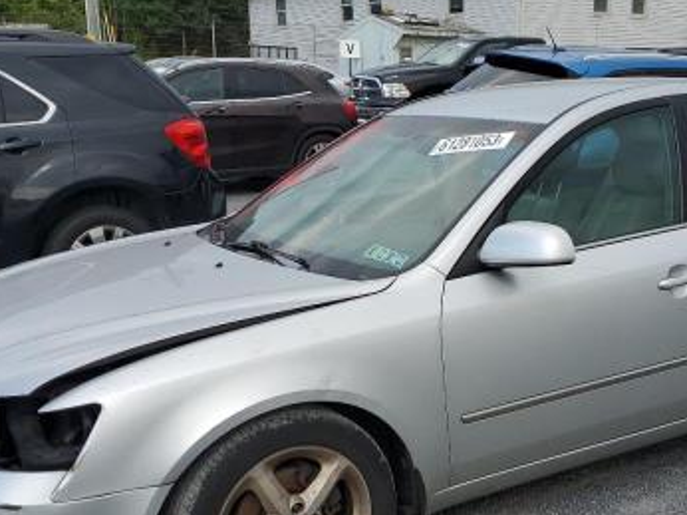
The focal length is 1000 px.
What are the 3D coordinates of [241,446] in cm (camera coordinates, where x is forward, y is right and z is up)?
(280, -28, -53)

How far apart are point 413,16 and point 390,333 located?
3460 centimetres

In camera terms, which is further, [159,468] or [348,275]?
[348,275]

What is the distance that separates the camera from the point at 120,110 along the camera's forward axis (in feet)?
21.9

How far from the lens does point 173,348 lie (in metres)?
2.84

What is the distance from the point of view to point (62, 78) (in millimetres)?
6574

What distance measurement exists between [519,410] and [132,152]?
13.0 feet

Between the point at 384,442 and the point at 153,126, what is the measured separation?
13.4ft

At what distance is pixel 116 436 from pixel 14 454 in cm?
30

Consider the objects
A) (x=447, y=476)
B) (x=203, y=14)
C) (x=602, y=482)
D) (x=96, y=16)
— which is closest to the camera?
(x=447, y=476)

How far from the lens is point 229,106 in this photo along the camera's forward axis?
488 inches

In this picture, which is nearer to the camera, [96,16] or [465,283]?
[465,283]

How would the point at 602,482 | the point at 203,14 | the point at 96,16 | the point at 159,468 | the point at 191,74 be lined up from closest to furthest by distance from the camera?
1. the point at 159,468
2. the point at 602,482
3. the point at 191,74
4. the point at 96,16
5. the point at 203,14

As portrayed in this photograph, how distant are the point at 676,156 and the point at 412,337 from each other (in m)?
1.37

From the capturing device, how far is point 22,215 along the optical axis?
6.25m

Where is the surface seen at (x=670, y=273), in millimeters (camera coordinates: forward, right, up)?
(3514, 1168, -54)

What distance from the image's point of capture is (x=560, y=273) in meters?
3.33

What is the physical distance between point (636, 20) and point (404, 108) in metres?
34.4

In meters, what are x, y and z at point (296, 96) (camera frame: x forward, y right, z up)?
(12.86, -0.56, 1.99)

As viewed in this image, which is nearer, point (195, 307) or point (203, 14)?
point (195, 307)

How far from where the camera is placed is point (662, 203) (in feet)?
12.0

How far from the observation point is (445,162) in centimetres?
363

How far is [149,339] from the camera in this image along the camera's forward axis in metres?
2.86
